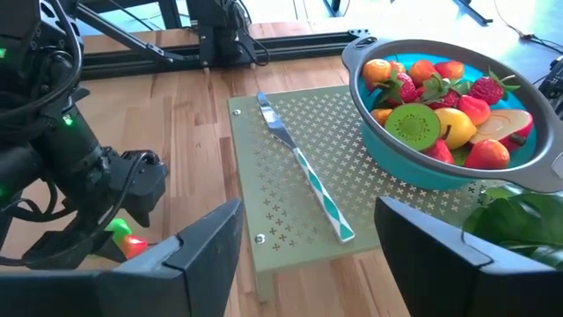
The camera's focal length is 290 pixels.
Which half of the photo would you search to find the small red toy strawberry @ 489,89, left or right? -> Right.
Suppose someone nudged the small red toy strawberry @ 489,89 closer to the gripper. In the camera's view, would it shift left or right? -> Left.
